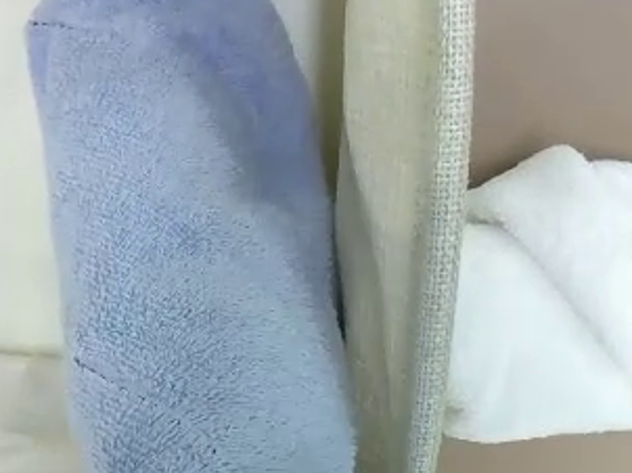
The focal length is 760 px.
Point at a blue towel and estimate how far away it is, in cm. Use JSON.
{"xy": [197, 331], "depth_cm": 16.4}
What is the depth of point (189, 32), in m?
0.208
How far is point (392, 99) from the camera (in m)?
0.163
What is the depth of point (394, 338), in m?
0.179
